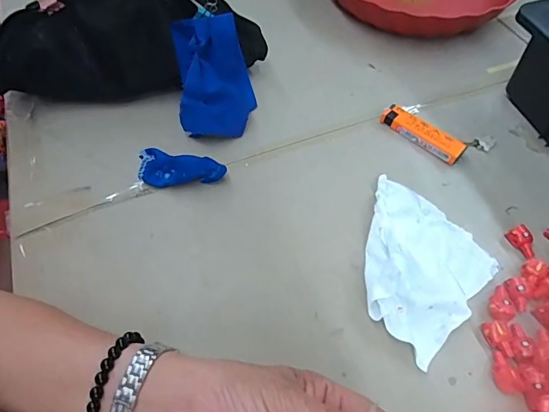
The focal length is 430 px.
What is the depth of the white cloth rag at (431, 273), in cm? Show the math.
Opposite edges: (376, 183), (495, 277)
Actual size ≈ 11.8 cm
Apparent size = √((495 − 376)² + (277 − 183)²) = 152 px
Depth = focal length × actual size / apparent size = 430 × 11.8 / 152 = 33.4 cm
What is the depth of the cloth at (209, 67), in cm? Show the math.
Opposite edges: (206, 11), (218, 138)
Actual size ≈ 12.7 cm
Apparent size = √((218 − 206)² + (138 − 11)²) = 128 px
Depth = focal length × actual size / apparent size = 430 × 12.7 / 128 = 42.7 cm
